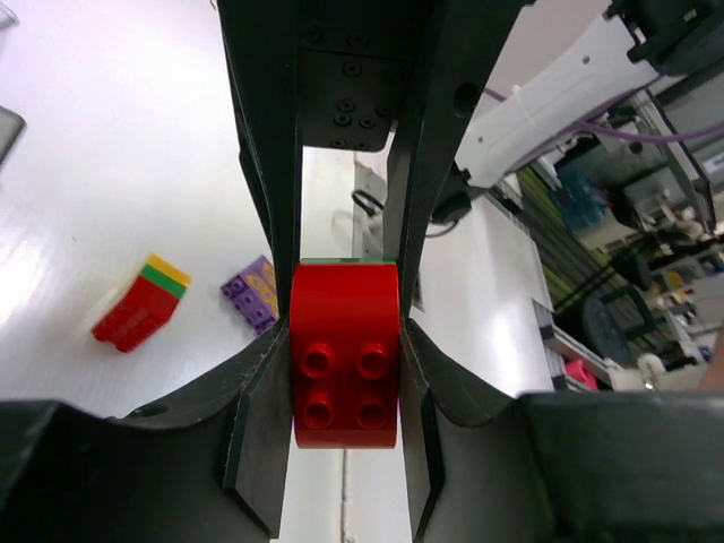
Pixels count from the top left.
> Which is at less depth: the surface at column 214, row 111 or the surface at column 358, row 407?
the surface at column 358, row 407
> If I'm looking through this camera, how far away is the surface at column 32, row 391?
roughly 0.268 meters
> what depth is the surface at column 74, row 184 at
roughly 0.342 meters
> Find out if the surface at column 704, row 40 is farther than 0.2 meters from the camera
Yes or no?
yes
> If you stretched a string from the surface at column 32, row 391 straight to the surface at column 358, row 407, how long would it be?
roughly 0.247 meters
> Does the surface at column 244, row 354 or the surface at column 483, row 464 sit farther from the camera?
the surface at column 244, row 354
